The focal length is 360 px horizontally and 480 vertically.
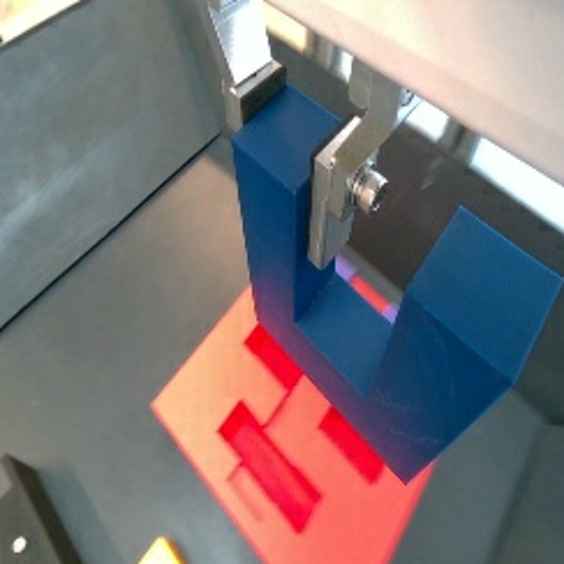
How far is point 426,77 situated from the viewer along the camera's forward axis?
66mm

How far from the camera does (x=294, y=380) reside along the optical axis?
0.376 m

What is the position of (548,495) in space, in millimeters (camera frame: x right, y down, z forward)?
(261, 157, 355)

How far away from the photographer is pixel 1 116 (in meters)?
0.436

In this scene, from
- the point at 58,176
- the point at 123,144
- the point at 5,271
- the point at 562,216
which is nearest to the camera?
the point at 562,216

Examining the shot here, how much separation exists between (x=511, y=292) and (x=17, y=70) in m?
0.562

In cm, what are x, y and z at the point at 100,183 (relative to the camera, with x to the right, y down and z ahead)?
(-25.5, -10.3, 49.8)

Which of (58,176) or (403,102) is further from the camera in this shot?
(58,176)

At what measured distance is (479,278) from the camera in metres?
0.098

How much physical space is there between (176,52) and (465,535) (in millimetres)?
600

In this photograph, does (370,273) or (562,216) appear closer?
(562,216)

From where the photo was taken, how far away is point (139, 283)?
474 millimetres

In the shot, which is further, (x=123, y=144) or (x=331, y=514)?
(x=123, y=144)

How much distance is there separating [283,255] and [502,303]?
2.95 inches

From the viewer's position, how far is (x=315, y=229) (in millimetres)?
129

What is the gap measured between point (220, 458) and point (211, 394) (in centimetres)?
4.9

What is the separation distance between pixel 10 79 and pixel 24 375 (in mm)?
276

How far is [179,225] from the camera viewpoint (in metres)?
0.516

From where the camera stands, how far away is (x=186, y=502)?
36.5 centimetres

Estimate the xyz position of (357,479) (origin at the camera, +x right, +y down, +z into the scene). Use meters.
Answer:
(0.068, 0.135, 0.328)

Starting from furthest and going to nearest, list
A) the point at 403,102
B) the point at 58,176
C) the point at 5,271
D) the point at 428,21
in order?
the point at 58,176 > the point at 5,271 > the point at 403,102 > the point at 428,21

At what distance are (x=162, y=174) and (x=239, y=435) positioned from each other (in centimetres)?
33.7

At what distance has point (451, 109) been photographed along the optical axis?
0.066m
